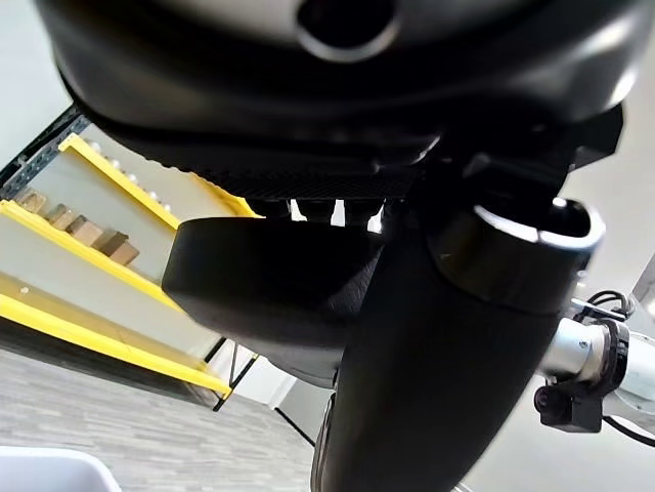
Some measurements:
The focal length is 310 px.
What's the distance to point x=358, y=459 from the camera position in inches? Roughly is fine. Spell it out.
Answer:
Three inches
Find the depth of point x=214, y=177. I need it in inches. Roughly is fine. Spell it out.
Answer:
Three inches
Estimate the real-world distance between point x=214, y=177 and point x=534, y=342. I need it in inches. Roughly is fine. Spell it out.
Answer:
Three inches
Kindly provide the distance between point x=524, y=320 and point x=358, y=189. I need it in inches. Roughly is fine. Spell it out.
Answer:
Two inches
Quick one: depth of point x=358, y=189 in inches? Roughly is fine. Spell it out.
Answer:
Three inches
